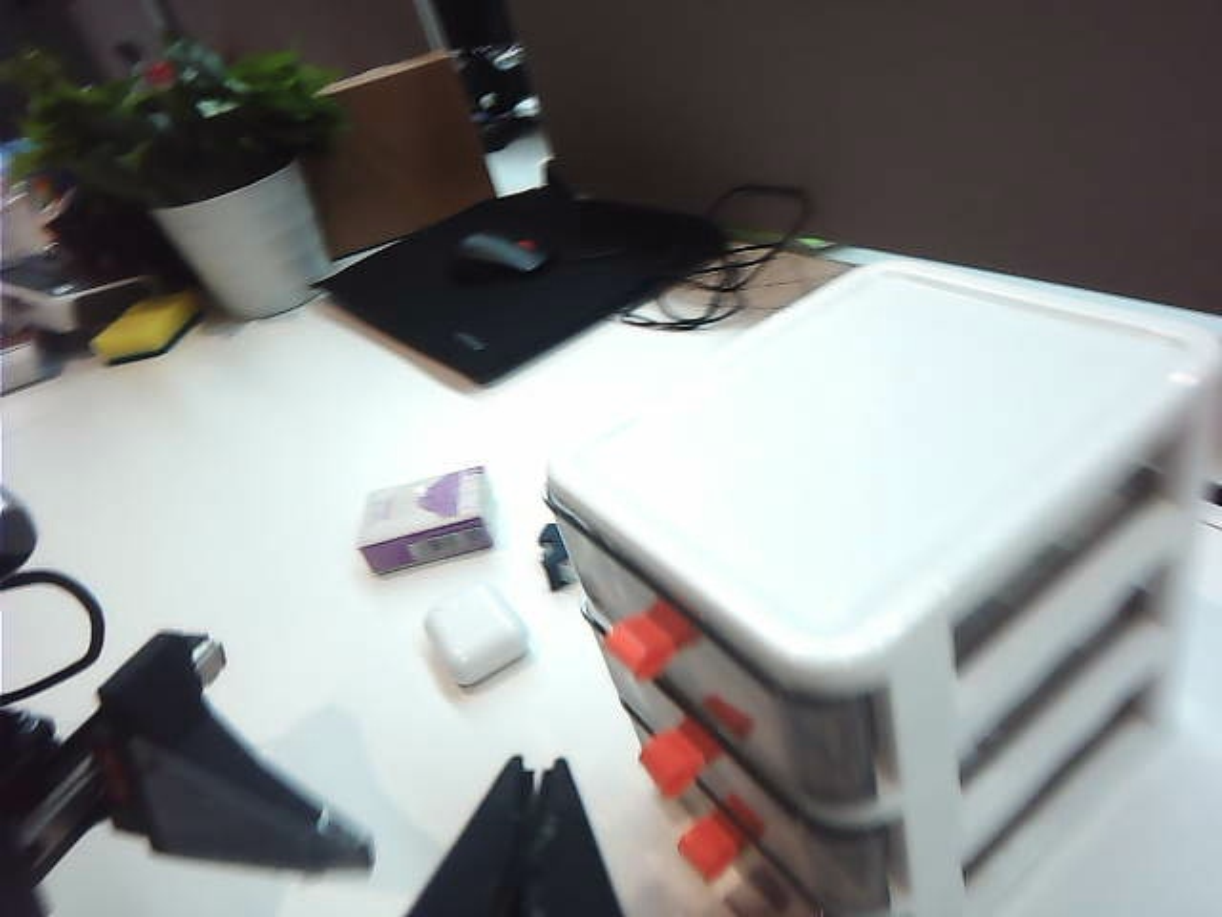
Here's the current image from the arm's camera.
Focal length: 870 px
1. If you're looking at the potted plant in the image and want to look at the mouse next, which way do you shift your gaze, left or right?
right
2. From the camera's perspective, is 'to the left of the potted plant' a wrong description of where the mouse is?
yes
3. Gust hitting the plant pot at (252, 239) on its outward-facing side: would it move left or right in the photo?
right
